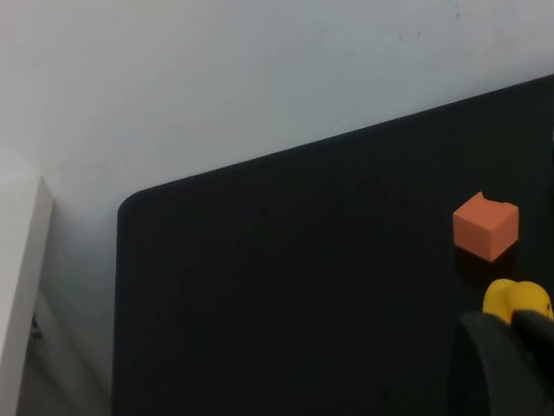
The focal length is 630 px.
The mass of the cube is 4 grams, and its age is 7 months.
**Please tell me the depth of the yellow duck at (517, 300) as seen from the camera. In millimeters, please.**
463 millimetres

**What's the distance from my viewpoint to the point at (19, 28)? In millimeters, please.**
616 millimetres

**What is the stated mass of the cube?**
The stated mass of the cube is 4 grams.

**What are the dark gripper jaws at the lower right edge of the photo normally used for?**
Grasping and holding objects

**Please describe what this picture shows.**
The picture shows an orange cube and a rounded yellow object on a black surface beside a pale wall, with part of a dark gripper at the lower right.

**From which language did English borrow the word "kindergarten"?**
From German

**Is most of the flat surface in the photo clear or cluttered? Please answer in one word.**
Clear

